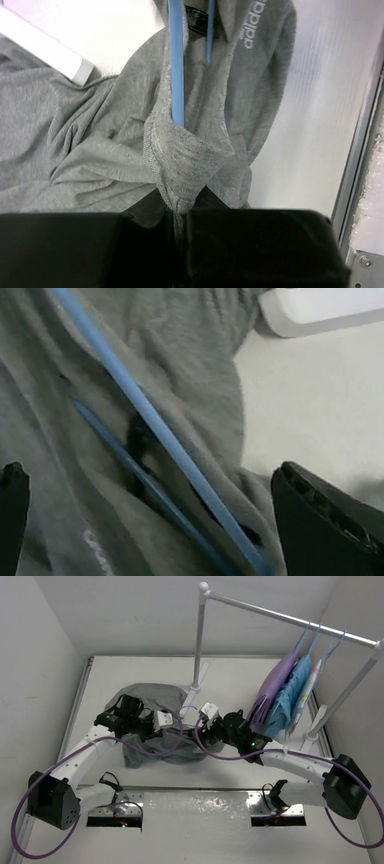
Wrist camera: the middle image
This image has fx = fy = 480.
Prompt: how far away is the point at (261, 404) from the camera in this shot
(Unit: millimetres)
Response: About 327 millimeters from the camera.

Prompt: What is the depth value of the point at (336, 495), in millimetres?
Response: About 116 millimeters.

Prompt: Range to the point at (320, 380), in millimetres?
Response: Roughly 335 millimeters from the viewpoint.

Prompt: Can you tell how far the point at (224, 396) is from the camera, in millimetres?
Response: Depth: 296 millimeters.

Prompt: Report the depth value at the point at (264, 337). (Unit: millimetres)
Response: 341 millimeters or so.

